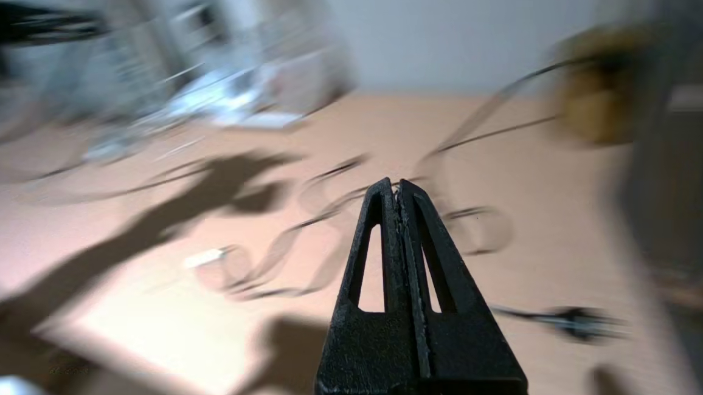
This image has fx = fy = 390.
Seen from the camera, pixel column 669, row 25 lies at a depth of 27.0cm.
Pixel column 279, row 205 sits 56.6cm from the camera.
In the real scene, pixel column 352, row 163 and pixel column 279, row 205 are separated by 12.4cm, point to point.
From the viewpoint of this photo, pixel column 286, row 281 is 47.2cm away.
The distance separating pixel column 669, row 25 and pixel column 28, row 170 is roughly 111.7cm.
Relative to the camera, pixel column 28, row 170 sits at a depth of 87.5cm.
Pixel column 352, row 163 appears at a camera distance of 58.6cm.
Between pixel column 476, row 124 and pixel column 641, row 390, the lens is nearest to pixel column 641, row 390.
